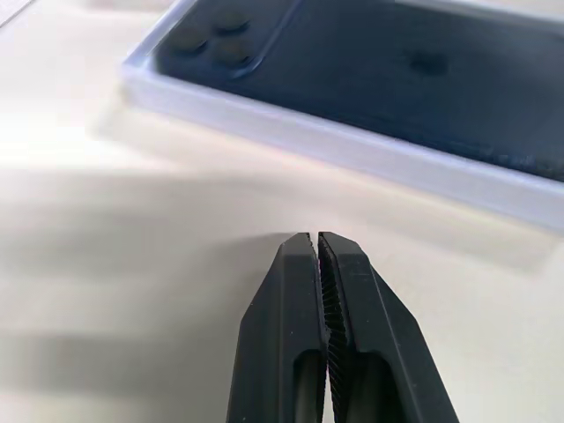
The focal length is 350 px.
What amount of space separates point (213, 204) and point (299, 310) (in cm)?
6.1

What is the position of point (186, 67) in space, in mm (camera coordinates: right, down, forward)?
(-34, -52, 124)

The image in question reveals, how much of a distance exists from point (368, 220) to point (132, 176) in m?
0.08

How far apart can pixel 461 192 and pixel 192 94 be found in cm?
9.6

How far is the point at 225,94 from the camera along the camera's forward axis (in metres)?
0.12

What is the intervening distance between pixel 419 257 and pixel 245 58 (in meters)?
0.09

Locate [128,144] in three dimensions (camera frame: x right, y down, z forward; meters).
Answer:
(-0.057, -0.026, 0.129)

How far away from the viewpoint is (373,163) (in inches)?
4.54

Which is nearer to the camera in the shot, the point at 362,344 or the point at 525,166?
the point at 362,344

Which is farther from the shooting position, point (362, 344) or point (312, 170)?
point (312, 170)

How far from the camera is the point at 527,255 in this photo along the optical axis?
0.11 meters

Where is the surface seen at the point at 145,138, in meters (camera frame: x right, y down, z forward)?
(-0.051, -0.028, 0.130)

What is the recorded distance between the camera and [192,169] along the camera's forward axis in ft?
0.40

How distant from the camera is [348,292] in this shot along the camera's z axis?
0.07 meters

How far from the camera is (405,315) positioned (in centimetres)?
6.4

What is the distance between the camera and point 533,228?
11.1 cm

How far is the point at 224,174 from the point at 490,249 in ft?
0.29

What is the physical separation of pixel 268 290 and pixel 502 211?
0.09 m

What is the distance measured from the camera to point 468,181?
0.11 meters

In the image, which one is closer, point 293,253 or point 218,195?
point 293,253

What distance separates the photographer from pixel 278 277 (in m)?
0.07
